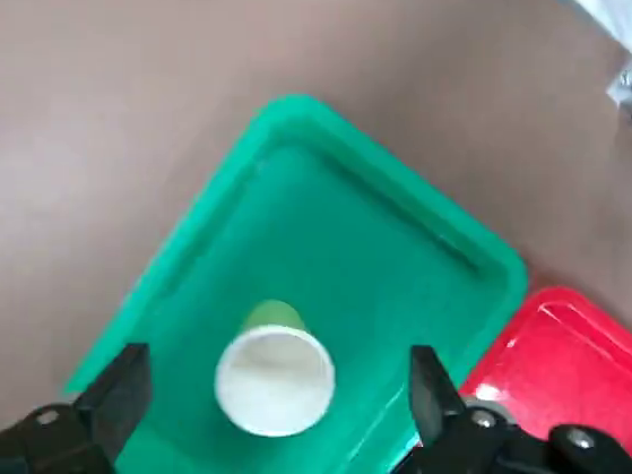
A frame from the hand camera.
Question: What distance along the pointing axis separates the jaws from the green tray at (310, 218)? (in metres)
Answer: 0.212 m

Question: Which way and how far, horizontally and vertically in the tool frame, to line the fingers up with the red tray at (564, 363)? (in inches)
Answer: 9.5 in to the right, 4.7 in down

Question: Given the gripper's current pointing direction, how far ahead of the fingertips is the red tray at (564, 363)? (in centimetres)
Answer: 23.1 cm

